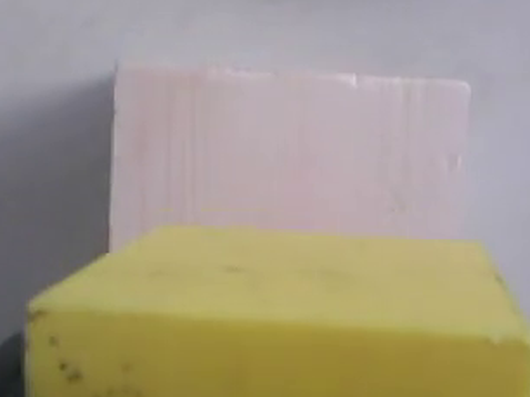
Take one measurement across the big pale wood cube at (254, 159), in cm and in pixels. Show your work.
Actual size ≈ 7.9 cm
Edge pixels: (112, 157), (464, 163)
Apparent size = sqrt((464 - 112)^2 + (163 - 157)^2) = 352 px
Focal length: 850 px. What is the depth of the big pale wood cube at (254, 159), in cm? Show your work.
Distance = focal length * actual size / apparent size = 850 * 7.9 / 352 = 19.1 cm
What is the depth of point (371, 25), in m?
0.27
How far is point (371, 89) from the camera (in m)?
0.19
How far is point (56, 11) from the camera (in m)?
0.26
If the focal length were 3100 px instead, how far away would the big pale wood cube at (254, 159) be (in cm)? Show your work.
Distance = focal length * actual size / apparent size = 3100 * 7.9 / 352 = 69.6 cm
